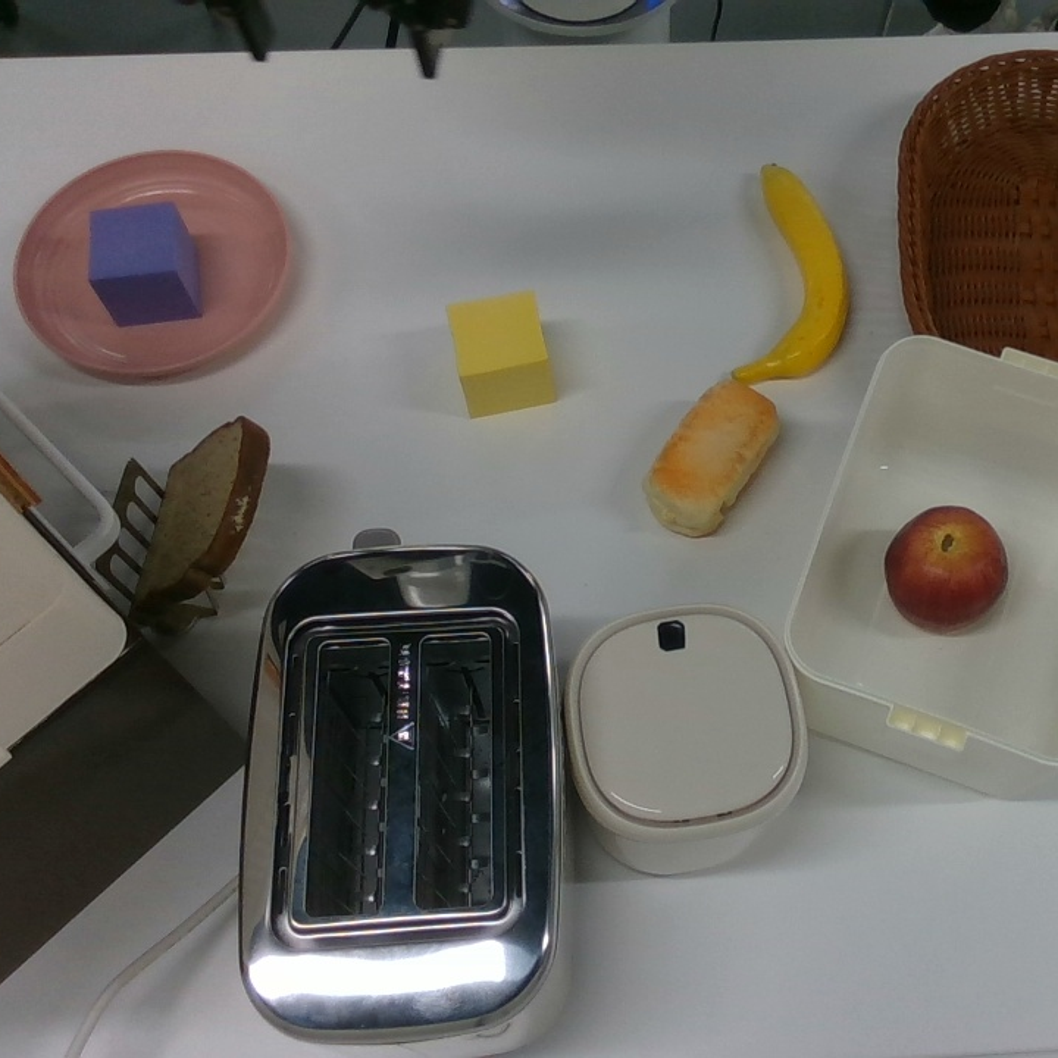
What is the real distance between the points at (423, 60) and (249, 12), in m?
0.091
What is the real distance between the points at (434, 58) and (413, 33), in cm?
2.4
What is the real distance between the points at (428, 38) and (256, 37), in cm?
9.4
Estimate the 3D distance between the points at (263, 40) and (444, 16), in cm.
11.6
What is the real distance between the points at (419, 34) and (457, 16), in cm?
2.9
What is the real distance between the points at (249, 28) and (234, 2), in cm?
2.1
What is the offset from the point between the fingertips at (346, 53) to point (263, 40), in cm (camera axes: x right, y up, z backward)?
-4.2, 0.5, 0.7
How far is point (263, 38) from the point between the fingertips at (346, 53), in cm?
4.3
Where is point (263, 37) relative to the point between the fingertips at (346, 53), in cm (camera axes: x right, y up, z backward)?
-4.2, 0.6, 0.7
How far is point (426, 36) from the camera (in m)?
0.669
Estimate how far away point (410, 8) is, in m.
0.644
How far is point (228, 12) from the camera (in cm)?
66.3
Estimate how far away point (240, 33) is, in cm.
68.7
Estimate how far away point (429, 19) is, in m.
0.655
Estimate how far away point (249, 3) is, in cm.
67.2
